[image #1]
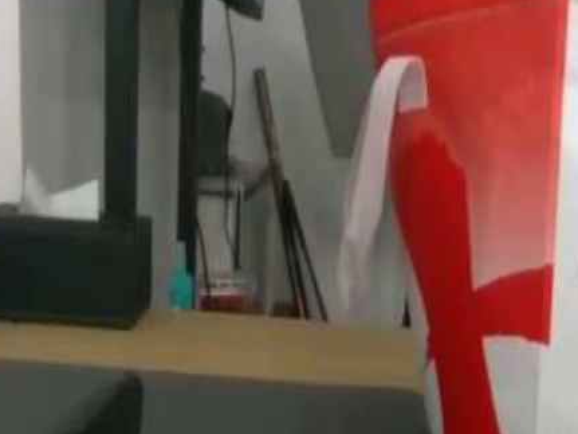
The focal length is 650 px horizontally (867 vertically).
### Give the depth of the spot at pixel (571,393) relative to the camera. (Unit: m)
About 0.319m.

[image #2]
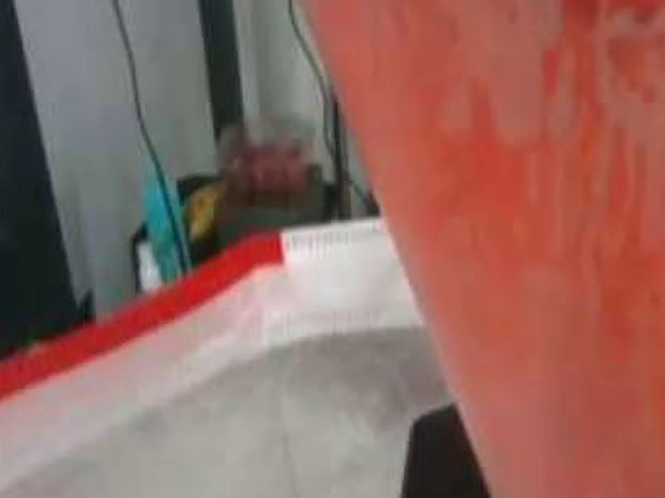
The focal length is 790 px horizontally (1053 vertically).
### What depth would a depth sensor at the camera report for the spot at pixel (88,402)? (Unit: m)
About 0.211m.

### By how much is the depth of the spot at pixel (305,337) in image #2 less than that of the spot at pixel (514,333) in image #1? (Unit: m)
0.106m.

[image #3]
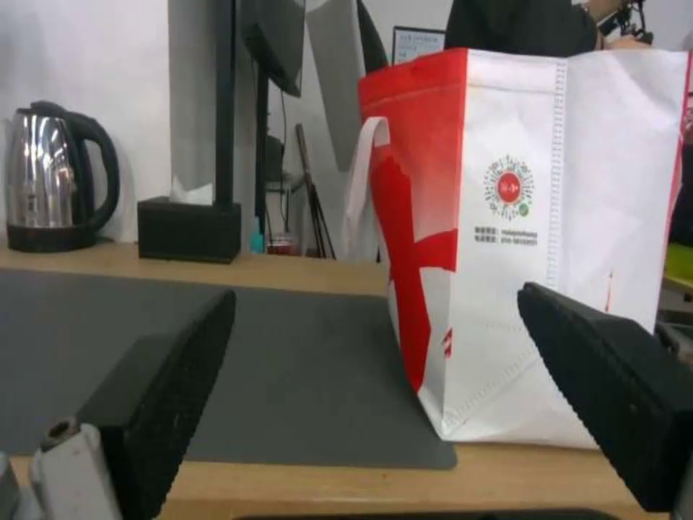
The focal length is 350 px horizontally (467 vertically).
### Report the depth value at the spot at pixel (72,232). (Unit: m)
About 0.770m.

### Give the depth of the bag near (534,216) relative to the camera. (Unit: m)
About 0.326m.

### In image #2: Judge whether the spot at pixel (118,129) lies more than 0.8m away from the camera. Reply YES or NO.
YES.

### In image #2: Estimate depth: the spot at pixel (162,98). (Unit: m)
About 1.165m.

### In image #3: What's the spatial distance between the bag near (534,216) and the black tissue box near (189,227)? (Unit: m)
About 0.694m.

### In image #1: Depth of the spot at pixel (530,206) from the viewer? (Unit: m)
About 0.334m.

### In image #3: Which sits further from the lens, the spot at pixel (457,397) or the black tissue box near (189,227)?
The black tissue box near (189,227).

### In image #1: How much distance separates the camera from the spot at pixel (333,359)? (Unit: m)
About 0.764m.

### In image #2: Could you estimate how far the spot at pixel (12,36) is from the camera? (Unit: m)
About 0.805m.

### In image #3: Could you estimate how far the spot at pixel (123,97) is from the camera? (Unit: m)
About 0.835m.

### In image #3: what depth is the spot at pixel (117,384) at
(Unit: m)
About 0.077m.

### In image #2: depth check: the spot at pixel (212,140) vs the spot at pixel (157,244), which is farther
The spot at pixel (212,140).

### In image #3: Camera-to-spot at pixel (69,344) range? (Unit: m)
About 0.438m.

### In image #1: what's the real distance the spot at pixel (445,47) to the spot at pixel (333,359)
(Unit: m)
About 0.440m.

